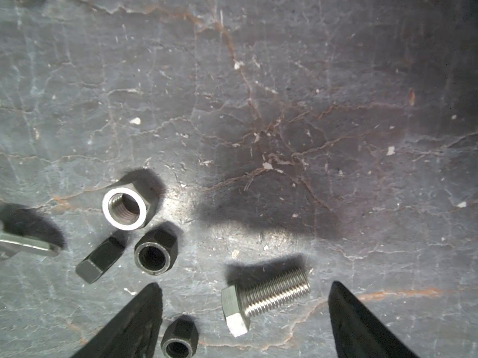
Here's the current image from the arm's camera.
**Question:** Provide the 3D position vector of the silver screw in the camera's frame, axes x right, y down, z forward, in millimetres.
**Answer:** 12, 63, 117

